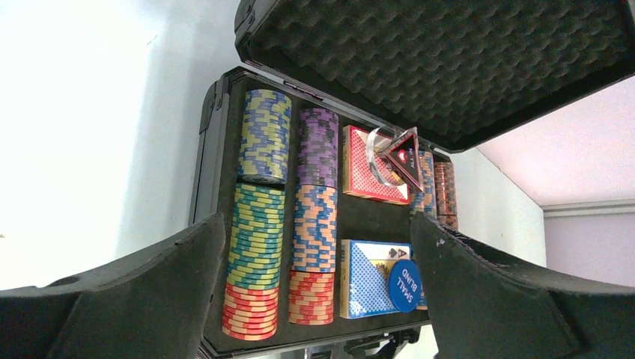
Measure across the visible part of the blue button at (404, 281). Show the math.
Actual size ≈ 4.8 cm
Edge pixels: (404, 259), (404, 312)
Size in the image = 312 - 259 = 53 px
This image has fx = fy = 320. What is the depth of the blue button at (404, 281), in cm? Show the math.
Distance from the camera = focal length × actual size / size in the image = 320 × 4.8 / 53 = 29.0 cm
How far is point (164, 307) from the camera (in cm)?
9.1
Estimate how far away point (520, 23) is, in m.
0.27
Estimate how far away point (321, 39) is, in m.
0.26
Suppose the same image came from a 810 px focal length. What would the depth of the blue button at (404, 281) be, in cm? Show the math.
Distance from the camera = focal length × actual size / size in the image = 810 × 4.8 / 53 = 73.4 cm
